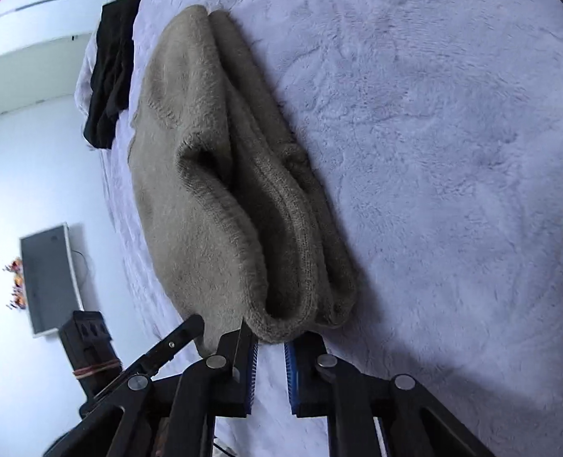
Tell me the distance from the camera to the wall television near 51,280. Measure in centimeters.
107.1 cm
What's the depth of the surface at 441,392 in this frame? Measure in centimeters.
7.2 cm
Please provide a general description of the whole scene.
A grey-brown fabric item lies folded on a pale lavender covering, with black gripper parts reaching in from the bottom of the view. A dark piece of cloth lies further back, and a dark rectangular screen is visible against a pale wall on the left. The camera view appears strongly tilted.
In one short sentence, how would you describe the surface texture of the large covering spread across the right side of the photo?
It has a soft, plush texture with slight wrinkles.
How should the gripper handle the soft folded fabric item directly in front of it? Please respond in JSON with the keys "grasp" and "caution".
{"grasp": "Pinch a raised fold or the near edge gently between the jaws", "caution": "Avoid catching the bedding underneath and lift slowly to prevent snagging"}
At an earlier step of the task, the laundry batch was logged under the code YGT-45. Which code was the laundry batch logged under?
The code YGT-45.
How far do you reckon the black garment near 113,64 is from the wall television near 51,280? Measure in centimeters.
140.2 cm
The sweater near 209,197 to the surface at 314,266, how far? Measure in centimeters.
5.5 cm
